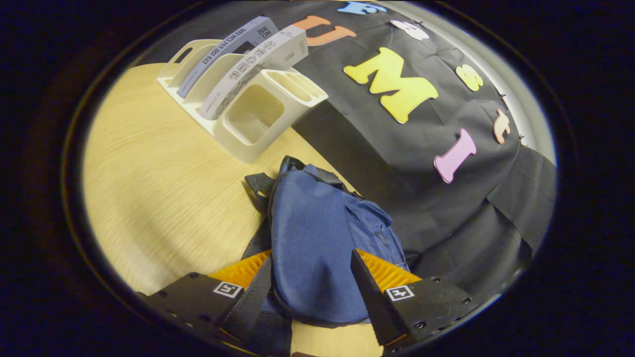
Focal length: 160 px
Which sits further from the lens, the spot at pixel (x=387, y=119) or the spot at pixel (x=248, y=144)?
The spot at pixel (x=387, y=119).
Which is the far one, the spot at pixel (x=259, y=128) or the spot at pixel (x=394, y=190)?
The spot at pixel (x=394, y=190).
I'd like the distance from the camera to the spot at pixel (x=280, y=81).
22.6 centimeters.
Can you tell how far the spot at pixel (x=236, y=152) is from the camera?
22.7 centimeters.
